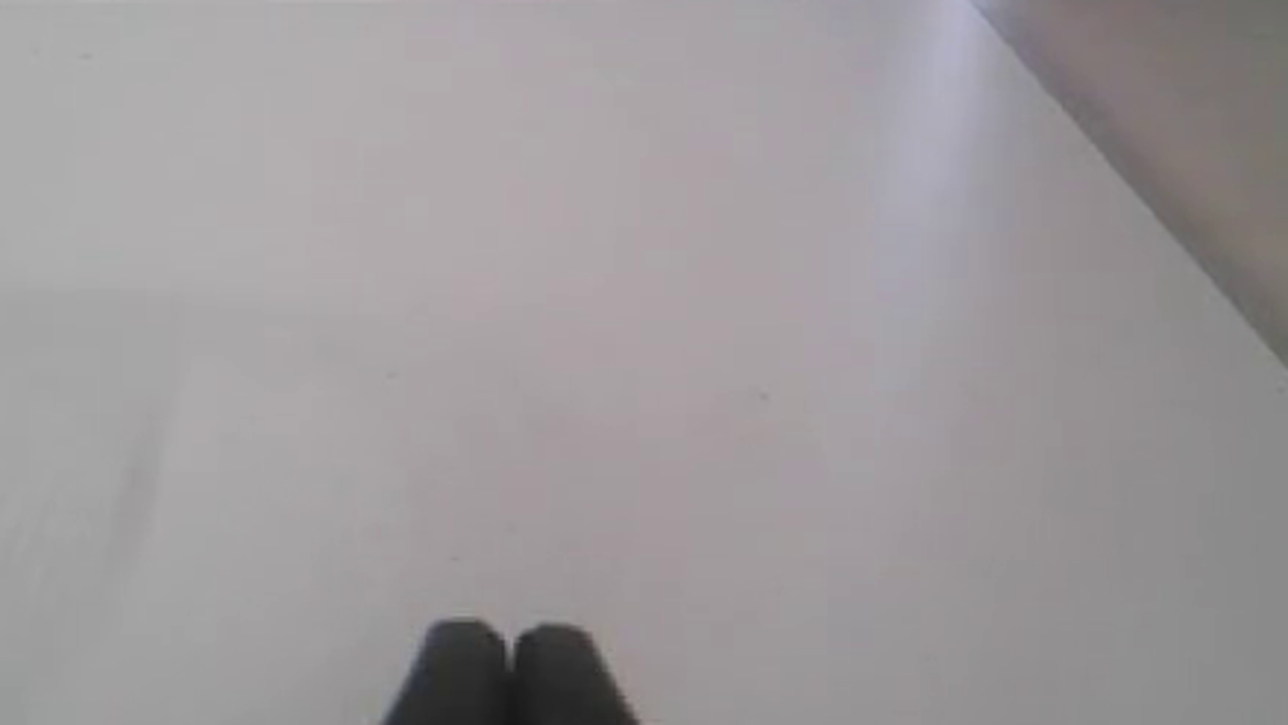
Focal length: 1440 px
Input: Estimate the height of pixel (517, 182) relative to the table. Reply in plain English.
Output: Measured up from the table, pixel (517, 182) is at 0.0 centimeters.
